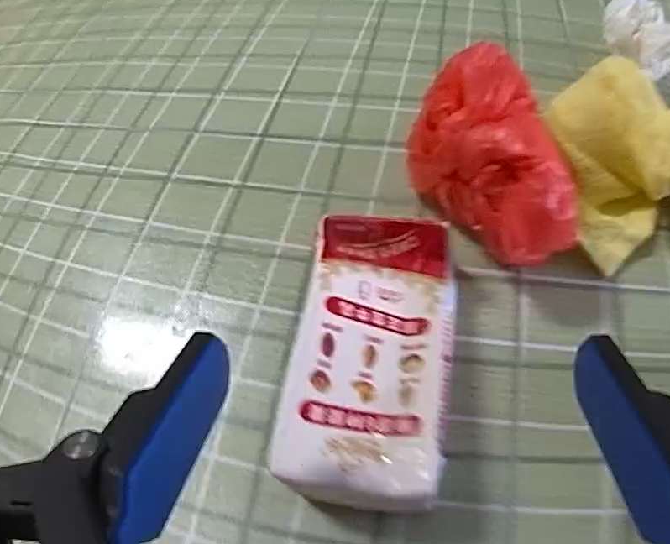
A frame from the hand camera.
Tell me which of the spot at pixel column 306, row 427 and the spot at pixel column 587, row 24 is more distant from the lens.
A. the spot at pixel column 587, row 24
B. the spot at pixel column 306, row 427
A

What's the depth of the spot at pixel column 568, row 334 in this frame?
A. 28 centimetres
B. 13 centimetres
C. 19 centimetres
C

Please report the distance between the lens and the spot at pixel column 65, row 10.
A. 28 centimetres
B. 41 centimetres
B

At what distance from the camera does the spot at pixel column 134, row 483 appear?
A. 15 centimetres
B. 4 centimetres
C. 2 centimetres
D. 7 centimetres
D

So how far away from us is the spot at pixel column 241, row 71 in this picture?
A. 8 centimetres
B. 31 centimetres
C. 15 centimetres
B

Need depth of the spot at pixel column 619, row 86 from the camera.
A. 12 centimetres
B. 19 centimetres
B

